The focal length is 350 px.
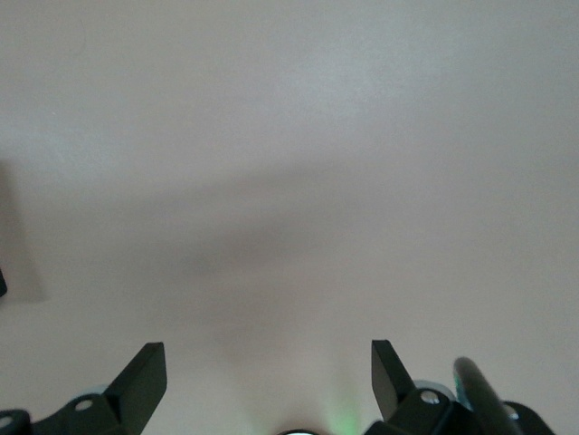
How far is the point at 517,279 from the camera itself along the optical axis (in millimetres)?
580

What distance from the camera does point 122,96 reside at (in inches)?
20.76

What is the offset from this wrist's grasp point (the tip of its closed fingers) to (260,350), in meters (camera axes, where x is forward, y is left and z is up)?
(0.472, 0.047, -0.179)

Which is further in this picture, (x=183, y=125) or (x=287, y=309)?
(x=287, y=309)

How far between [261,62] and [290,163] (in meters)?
0.152

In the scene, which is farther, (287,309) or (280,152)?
(287,309)

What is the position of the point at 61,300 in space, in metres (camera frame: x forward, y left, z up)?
(0.624, 0.414, -0.147)

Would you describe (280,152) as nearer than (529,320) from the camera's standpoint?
Yes

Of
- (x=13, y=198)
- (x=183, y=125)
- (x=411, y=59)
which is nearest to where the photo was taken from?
(x=411, y=59)

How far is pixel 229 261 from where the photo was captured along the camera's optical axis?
592 millimetres

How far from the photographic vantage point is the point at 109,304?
0.623 metres

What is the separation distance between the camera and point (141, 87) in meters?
0.523

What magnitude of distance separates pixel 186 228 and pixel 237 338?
21.9 centimetres

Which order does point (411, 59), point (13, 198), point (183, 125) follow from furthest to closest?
point (13, 198) > point (183, 125) > point (411, 59)

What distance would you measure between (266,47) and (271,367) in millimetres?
540

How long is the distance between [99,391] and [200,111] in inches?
22.29

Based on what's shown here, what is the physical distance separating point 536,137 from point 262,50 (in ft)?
1.396

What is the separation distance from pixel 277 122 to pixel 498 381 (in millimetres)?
603

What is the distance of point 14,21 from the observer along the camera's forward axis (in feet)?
1.659

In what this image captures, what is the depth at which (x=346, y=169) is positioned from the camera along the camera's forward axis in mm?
543

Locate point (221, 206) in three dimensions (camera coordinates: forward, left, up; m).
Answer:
(0.567, 0.114, 0.021)

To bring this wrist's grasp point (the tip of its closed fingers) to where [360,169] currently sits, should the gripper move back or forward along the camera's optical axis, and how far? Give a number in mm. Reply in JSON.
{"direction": "forward", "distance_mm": 379}

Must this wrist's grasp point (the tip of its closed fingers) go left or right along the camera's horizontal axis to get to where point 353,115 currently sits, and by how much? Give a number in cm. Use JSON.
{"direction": "right", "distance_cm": 10.3}

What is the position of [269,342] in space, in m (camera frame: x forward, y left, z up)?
(0.630, 0.041, -0.222)

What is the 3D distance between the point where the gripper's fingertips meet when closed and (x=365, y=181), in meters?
0.421

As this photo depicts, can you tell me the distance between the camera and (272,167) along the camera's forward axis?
21.54 inches

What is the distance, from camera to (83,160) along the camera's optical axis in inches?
21.87
